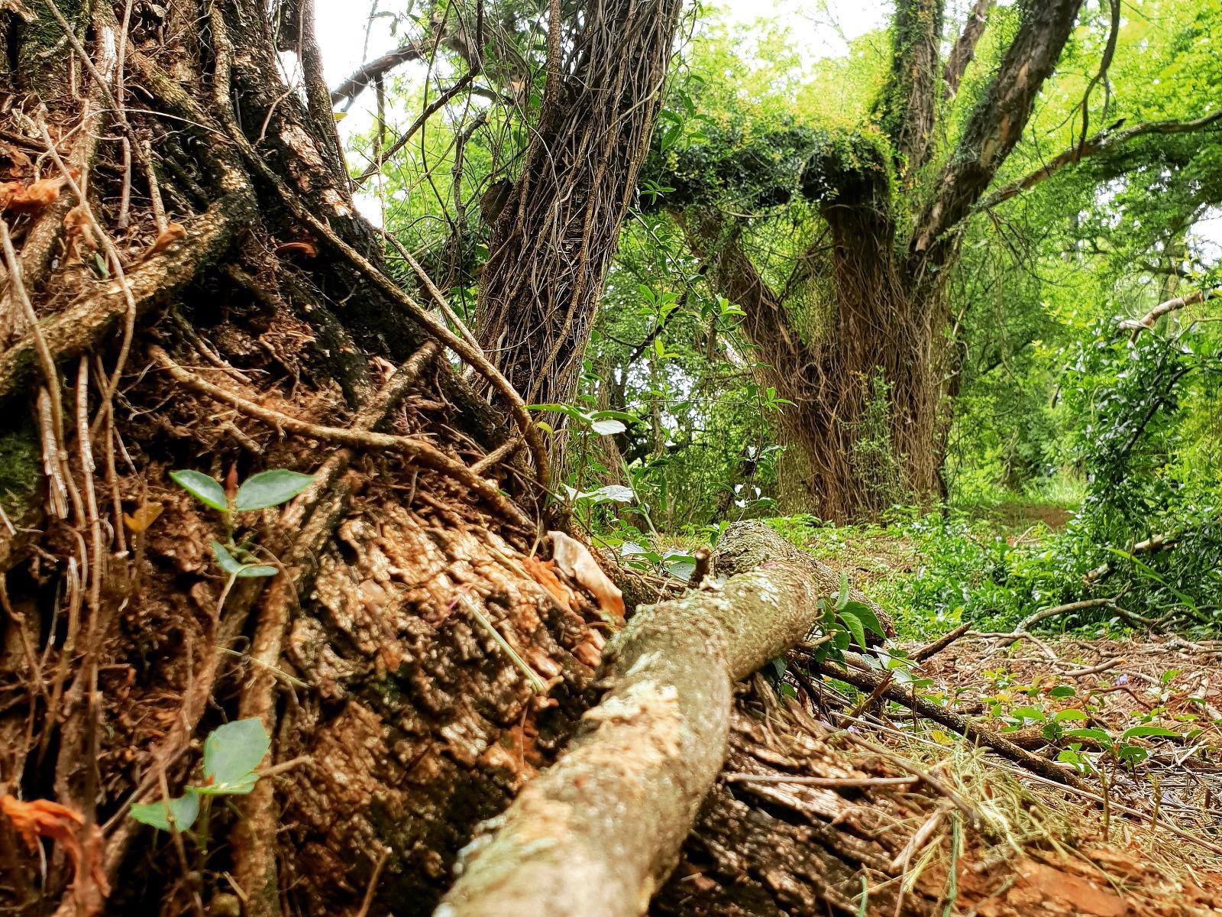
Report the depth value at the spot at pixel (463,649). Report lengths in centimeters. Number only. 70.9
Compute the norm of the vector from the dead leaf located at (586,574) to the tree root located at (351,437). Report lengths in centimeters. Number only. 27.8
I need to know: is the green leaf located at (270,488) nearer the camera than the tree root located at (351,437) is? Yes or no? yes
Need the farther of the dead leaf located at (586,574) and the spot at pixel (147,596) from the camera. dead leaf located at (586,574)
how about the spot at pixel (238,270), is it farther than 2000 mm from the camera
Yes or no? no
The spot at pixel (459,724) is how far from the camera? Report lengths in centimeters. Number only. 66.9
